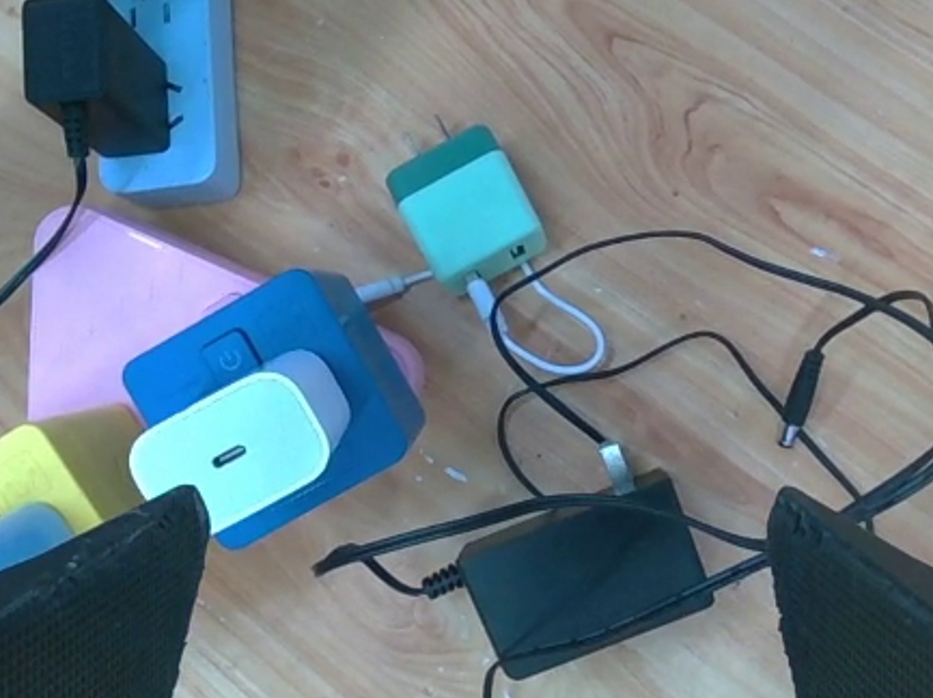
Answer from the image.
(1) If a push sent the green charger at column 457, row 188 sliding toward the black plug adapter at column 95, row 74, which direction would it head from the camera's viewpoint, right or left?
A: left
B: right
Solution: A: left
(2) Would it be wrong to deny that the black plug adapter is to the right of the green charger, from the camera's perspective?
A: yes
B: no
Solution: B: no
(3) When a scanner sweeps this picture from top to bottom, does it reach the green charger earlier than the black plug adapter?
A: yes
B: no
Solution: B: no
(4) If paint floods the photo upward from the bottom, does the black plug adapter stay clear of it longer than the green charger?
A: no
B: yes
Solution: B: yes
